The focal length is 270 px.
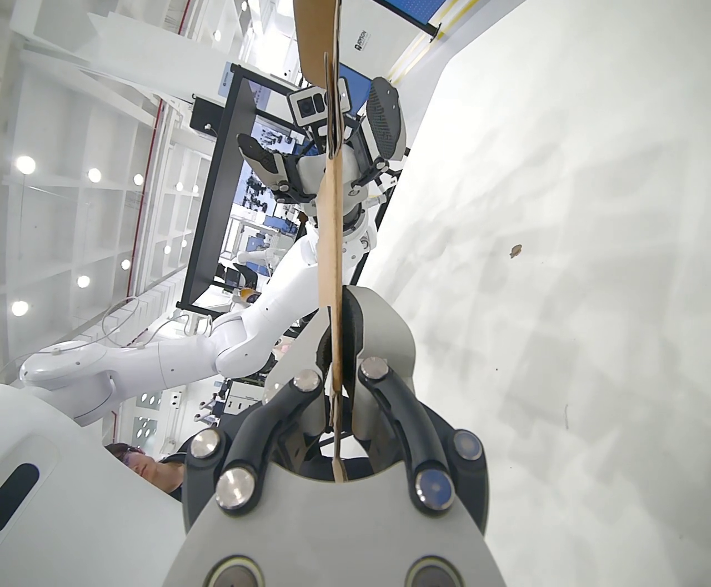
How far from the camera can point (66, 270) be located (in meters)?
3.539

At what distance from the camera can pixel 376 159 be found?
0.732 ft

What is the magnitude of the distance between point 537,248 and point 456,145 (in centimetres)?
25.5

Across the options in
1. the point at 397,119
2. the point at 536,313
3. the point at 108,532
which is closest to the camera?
the point at 397,119

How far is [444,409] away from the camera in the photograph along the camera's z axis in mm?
292

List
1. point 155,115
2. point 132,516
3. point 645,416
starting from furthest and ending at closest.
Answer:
point 155,115, point 132,516, point 645,416

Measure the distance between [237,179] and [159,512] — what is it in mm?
985

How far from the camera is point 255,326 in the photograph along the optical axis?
0.446 meters

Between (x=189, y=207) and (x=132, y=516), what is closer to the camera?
(x=132, y=516)

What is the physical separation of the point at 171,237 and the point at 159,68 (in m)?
2.976

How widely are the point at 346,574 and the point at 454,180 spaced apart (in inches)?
17.11

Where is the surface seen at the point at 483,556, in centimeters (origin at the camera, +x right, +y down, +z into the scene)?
(2.4, 4.7, 4.6)

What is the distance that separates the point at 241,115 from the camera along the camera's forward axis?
0.831m

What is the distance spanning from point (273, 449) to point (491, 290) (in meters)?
0.270

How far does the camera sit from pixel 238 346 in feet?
1.494

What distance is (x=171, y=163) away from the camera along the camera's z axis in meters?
4.638

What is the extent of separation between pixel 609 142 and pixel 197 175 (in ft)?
19.313

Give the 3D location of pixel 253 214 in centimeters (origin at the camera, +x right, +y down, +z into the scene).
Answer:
(-135.3, -106.7, 368.8)

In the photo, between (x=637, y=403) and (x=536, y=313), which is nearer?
(x=637, y=403)

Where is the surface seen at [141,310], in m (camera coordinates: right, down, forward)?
(-3.591, 0.303, 4.512)

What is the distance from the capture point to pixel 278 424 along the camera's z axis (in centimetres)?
6.9

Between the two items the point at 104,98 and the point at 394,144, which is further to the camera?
the point at 104,98

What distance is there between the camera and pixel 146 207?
14.591 feet
